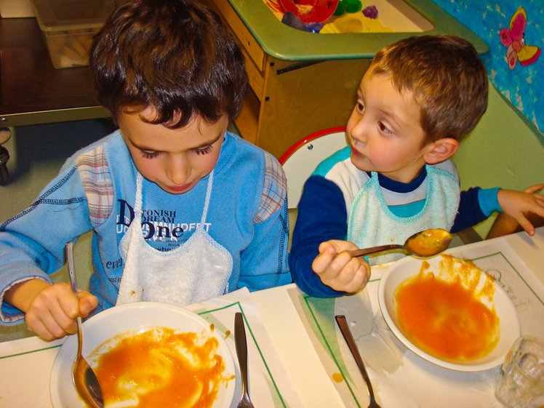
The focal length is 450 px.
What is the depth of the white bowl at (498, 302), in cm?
96.5
